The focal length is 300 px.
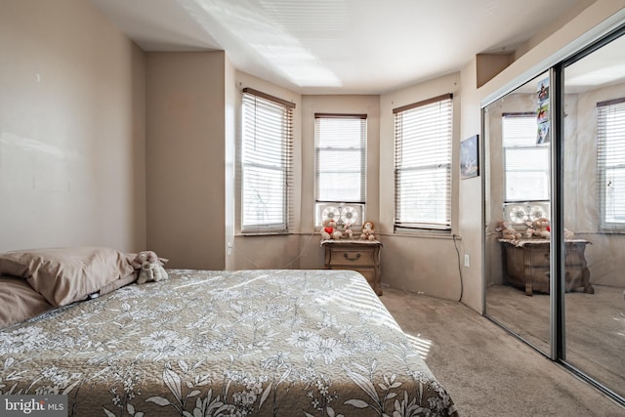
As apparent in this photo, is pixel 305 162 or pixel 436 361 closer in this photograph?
pixel 436 361

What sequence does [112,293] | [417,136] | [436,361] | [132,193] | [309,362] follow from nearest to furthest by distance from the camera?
1. [309,362]
2. [112,293]
3. [436,361]
4. [132,193]
5. [417,136]

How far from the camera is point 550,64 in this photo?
2.08 metres

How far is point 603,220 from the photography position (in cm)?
174

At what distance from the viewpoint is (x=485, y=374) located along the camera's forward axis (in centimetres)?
191

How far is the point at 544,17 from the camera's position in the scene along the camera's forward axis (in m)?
2.40

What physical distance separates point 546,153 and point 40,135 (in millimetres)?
3429

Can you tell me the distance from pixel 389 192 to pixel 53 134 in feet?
11.2

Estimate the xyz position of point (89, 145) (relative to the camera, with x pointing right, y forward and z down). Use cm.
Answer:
(-171, 227, -48)

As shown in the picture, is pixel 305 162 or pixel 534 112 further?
pixel 305 162

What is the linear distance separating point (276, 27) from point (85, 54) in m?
1.49

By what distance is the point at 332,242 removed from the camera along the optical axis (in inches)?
143

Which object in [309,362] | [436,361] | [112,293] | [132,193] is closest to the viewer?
[309,362]

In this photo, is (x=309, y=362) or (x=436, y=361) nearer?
(x=309, y=362)

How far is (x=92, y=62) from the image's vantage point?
229 centimetres

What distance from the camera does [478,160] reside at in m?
3.01

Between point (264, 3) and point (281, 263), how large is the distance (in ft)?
9.09

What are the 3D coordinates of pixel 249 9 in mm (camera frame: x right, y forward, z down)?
(-490, 2303, -1549)

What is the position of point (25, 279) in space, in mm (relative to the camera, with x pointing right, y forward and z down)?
(-1314, 1357, 327)

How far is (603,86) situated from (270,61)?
8.94ft

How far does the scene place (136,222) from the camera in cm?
284

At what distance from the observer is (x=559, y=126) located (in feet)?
6.74

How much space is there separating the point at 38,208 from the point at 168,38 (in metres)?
1.85
